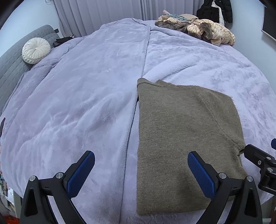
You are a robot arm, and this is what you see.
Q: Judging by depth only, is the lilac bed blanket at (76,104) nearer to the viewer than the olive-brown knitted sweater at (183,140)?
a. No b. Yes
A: a. No
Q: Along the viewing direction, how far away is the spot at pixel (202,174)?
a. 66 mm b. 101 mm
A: a. 66 mm
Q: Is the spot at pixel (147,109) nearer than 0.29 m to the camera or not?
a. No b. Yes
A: b. Yes
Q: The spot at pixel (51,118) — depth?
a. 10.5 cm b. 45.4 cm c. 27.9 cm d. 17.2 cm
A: c. 27.9 cm
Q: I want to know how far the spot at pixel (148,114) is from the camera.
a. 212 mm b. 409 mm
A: a. 212 mm
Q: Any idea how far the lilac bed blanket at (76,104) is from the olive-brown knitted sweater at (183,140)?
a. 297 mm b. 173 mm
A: a. 297 mm
